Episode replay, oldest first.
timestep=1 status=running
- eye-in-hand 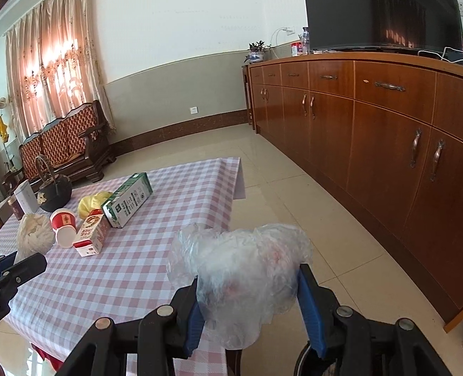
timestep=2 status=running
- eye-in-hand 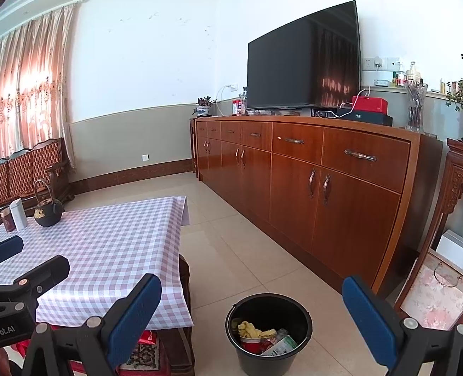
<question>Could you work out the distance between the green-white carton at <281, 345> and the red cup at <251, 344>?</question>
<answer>3.7 inches.</answer>
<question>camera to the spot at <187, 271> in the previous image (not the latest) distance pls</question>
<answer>4.0 inches.</answer>
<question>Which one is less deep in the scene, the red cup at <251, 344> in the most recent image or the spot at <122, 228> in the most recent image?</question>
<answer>The red cup at <251, 344> in the most recent image.</answer>
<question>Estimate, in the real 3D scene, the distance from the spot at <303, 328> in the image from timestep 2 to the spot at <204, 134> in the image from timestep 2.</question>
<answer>81.7 inches.</answer>
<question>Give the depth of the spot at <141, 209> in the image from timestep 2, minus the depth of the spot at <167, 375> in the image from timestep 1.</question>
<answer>28.3 inches.</answer>
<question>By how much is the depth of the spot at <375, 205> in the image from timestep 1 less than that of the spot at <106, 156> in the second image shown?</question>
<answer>73.1 inches.</answer>
